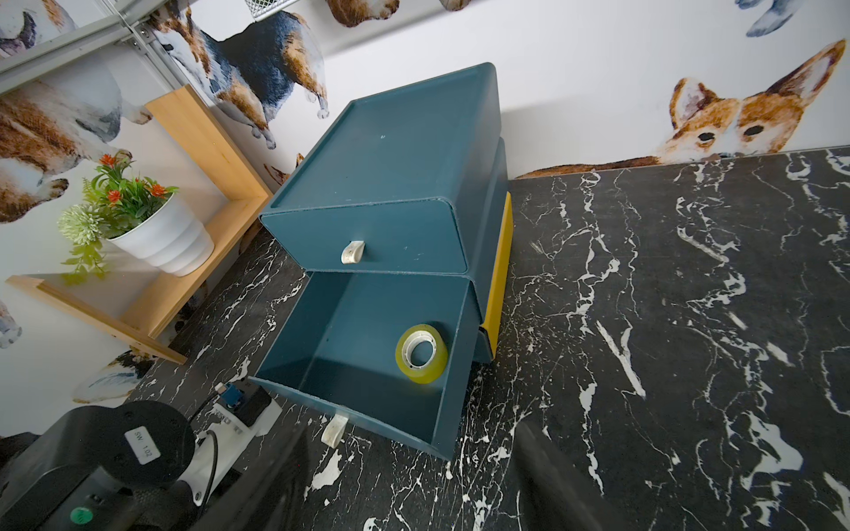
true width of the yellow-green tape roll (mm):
47
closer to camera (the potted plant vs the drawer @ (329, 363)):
drawer
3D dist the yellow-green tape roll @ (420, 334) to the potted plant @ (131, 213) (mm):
566
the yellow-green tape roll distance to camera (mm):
294
